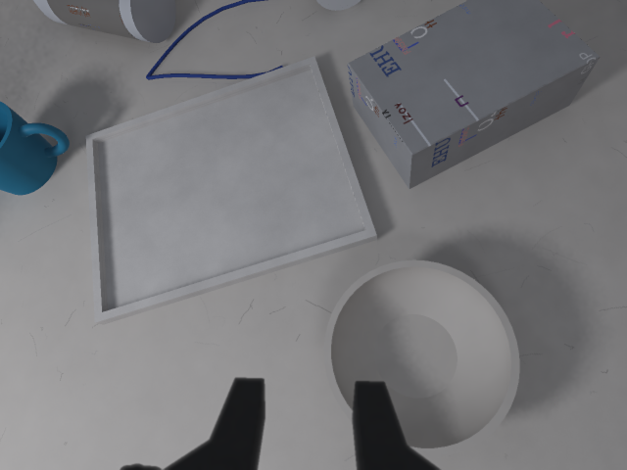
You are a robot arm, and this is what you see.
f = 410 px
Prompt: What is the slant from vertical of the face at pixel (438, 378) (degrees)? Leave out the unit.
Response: 90

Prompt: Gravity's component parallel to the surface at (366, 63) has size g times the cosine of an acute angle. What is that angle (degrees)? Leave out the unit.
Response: 90

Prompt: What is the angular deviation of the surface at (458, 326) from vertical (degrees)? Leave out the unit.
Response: 54

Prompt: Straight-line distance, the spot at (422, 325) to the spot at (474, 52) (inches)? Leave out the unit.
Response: 8.4

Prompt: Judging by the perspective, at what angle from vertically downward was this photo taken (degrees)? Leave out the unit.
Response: 23

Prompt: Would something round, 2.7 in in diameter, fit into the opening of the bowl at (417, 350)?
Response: yes

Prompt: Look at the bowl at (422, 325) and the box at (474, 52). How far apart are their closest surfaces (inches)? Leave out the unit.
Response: 2.9

